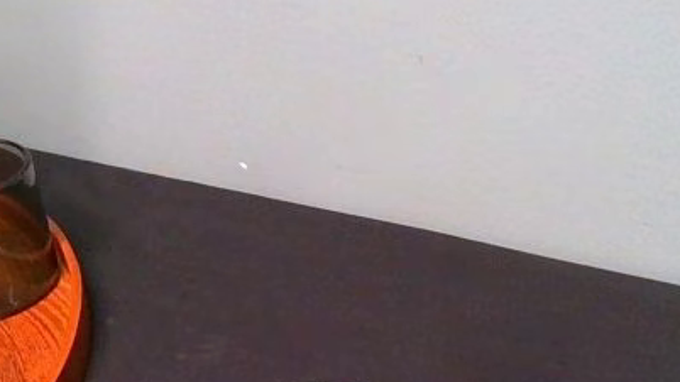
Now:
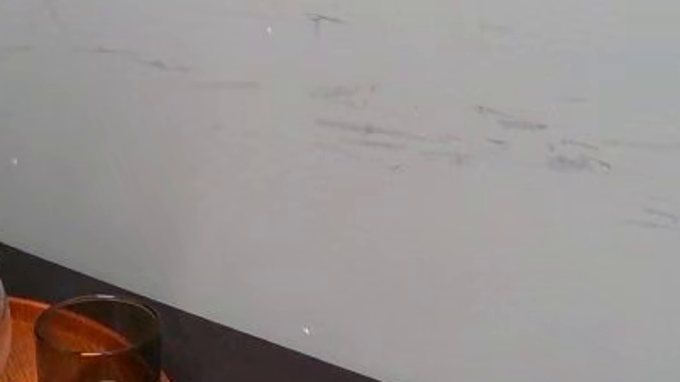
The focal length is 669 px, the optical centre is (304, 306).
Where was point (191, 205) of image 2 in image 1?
[82, 29]
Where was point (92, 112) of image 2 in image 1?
out of view
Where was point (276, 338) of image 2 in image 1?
[209, 181]
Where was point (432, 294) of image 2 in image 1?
[379, 94]
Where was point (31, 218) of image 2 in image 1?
out of view
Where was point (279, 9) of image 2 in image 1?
out of view
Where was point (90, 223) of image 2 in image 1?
out of view
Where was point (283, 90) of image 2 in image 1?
out of view
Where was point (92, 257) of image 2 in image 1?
out of view
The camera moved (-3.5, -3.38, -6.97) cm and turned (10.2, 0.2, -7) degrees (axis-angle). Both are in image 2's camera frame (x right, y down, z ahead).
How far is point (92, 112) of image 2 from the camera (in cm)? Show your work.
In image 1: out of view, so can't triangulate
Estimated depth ≈ 51.0 cm
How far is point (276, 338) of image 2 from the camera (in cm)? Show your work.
In image 1: (209, 181)
Lens distortion: small
Without the rotation = (209, 181) rotated by (-10.2, -0.2, 7) degrees = (217, 291)
Parallax in x = 217 - 276 = -59 px
Pixels from centre = 217 - 304 = -87 px
Depth = (focal length × move right - pixels from centre × move ahead) / parallax = (669 × (-3.5) - (-87) × (-6.97)) / (-59) = (-2341.5 - 606.39) / (-59) = -2947.89 / (-59) = 50.0 cm
